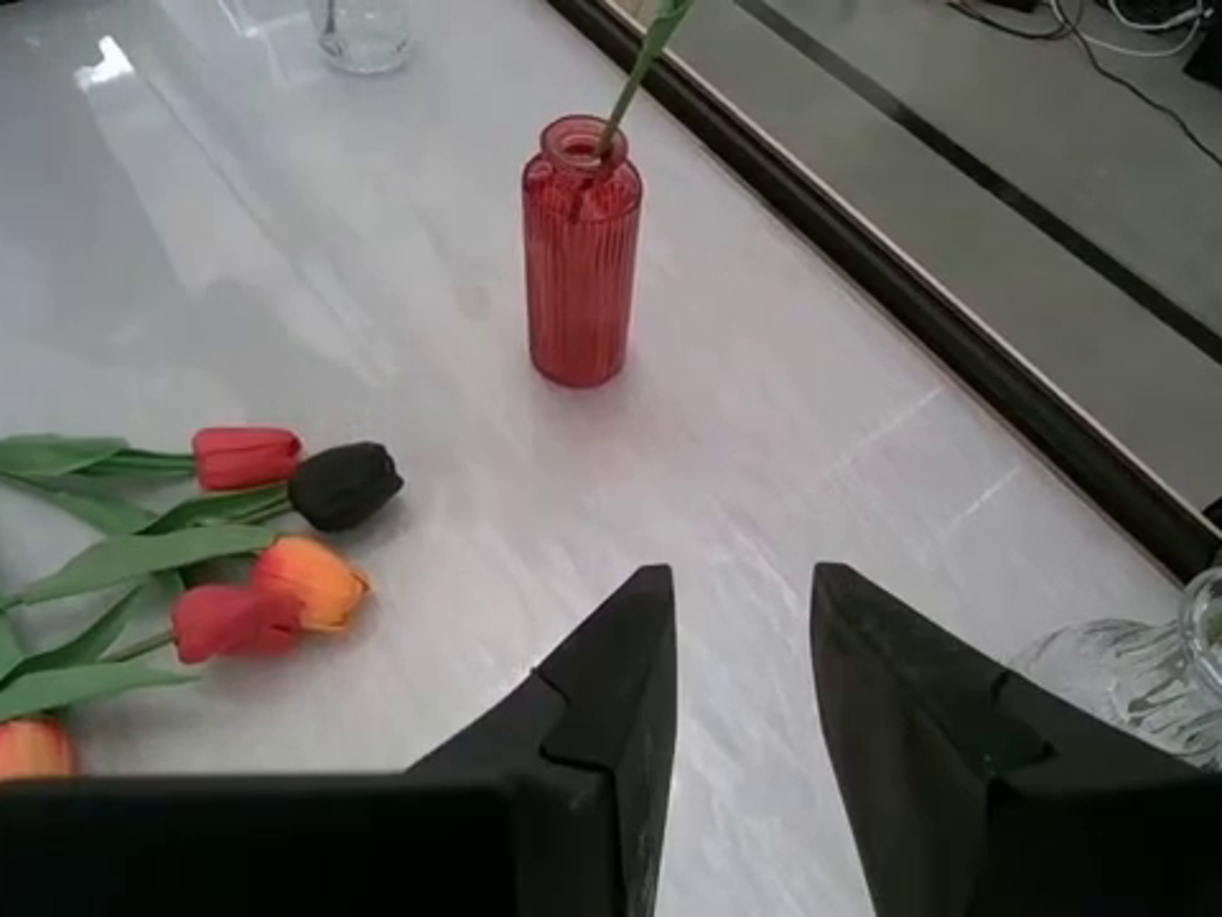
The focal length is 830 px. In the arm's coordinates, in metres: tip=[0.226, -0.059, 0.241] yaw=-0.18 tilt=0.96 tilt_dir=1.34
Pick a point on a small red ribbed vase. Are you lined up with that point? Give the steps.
Small red ribbed vase: at (579, 250)
Where the gripper would land if lowered straight down: (639, 870)
Offset right in the picture ≈ -0.037 m
Offset up in the picture ≈ 0.228 m
Picture right, in the arm's axes = (cos(yaw), sin(yaw)) = (cos(-0.18), sin(-0.18)) = (0.984, -0.179)
Picture up, in the arm's axes = (-sin(yaw), cos(yaw)) = (0.179, 0.984)
Move = offset right × picture right + offset up × picture up = -0.037 × (0.984, -0.179) + 0.228 × (0.179, 0.984) = (0.004, 0.231) m
Goal = tip + move = (0.226, -0.059) + (0.004, 0.231) = (0.230, 0.172) m
Distance to move = √(0.004² + 0.231²) = 0.231 m
Lined up (within 0.02 m)? 0.231 ≥ 0.02, so no
